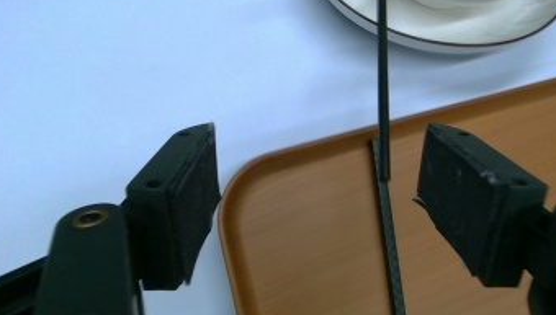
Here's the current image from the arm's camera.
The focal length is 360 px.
[request] The tray chopstick at pixel (391, 239) is how far from the camera?
[reply] 0.172 meters
[request] Which of the spot at (197, 234) and the spot at (259, 196) is at the greater distance from the camera?
[reply] The spot at (259, 196)
[request] Next, the distance between the spot at (30, 97) and the tray chopstick at pixel (391, 239).
[reply] 0.210 meters
[request] Along the viewing direction, how far away is the spot at (249, 219)?
[reply] 0.177 meters
[request] how far between the spot at (278, 41) and the spot at (468, 147)
[reply] 0.167 meters
